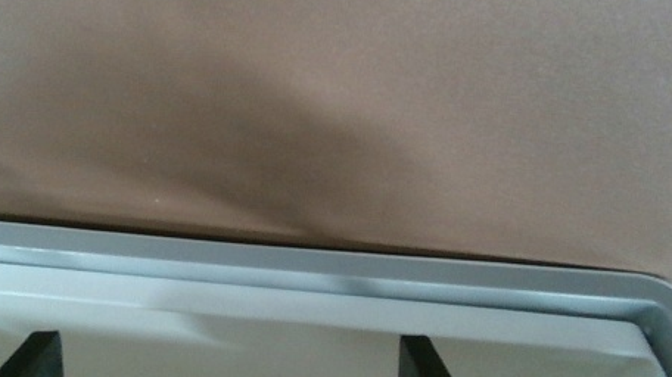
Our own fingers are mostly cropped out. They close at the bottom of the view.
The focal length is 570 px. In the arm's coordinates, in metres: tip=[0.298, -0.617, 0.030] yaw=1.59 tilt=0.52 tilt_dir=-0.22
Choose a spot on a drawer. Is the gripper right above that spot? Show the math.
Drawer: pixel (235, 268)
Spot straight below the gripper: (239, 324)
Error right in the image: about -0.003 m
Error up in the image: about 0.011 m
Image right, in the arm's axes = (cos(yaw), sin(yaw)) = (cos(1.59), sin(1.59)) = (-0.019, 1.000)
Image up, in the arm's axes = (-sin(yaw), cos(yaw)) = (-1.000, -0.019)
Move = error right * image right + error up * image up = -0.003 * (-0.019, 1.000) + 0.011 * (-1.000, -0.019) = (-0.011, -0.003) m
New position = tip + move = (0.298, -0.617) + (-0.011, -0.003) = (0.287, -0.620) m
Length of the move = sqrt((-0.011)^2 + (-0.003)^2) = 0.011 m
Lined up (within 0.02 m)? 0.011 < 0.02, so yes
